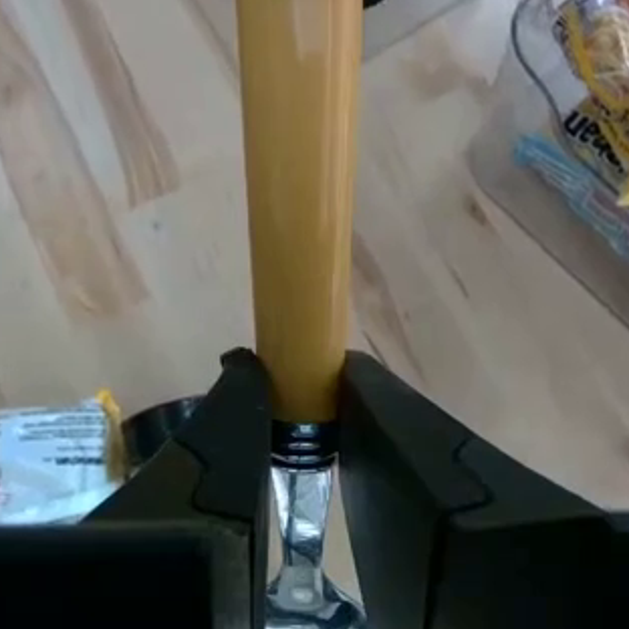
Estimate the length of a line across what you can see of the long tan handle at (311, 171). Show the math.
Actual span ≈ 1.5 cm
Edges: (246, 171), (353, 171)
Apparent span = 353 − 246 = 107 px
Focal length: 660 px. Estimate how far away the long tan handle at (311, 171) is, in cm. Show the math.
Distance from the camera = focal length × actual span / apparent span = 660 × 1.5 / 107 = 9.3 cm
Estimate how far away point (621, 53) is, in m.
0.266
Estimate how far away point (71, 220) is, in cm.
35.2
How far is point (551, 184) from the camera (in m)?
0.341
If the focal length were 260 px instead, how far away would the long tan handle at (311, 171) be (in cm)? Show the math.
Distance from the camera = focal length × actual span / apparent span = 260 × 1.5 / 107 = 3.6 cm
